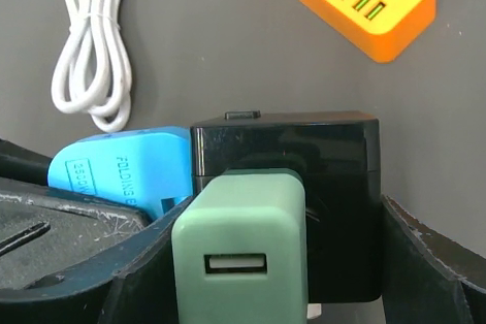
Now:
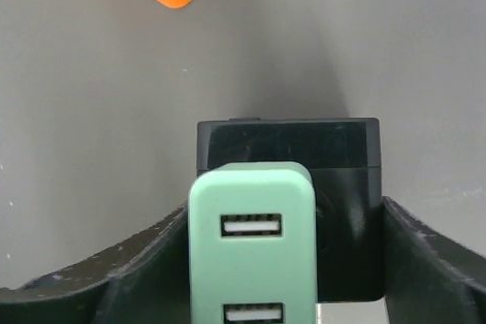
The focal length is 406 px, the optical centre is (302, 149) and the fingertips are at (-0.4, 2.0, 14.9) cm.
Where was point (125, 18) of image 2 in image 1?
[342, 64]
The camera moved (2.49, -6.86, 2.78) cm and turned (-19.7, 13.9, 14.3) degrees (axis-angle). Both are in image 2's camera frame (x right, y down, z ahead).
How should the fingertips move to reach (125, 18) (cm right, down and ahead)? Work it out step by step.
Match in image 1: (342, 64)
Lens distortion: small
With the camera's turn undone = (342, 64) rotated by (19.7, -13.9, -14.3) degrees = (196, -97)
Disparity in y = -97 - 18 = -115 px
Pixels from centre = -97 - 149 = -246 px
Depth = (focal length * move down - pixels from centre * move ahead) / disparity = (406 * (-6.86) - (-246) * 2.78) / (-115) = (-2785.16 - (-683.88)) / (-115) = -2101.28 / (-115) = 18.3 cm
Right of the camera: about -8.1 cm
Down from the camera: about -6.0 cm
Offset = (right, down, depth) - fingertips = (-8.1, -6.0, 18.3) - (-0.4, 2.0, 14.9) = (-7.7, -8.0, 3.4) cm
Is that point where the fingertips would close? no
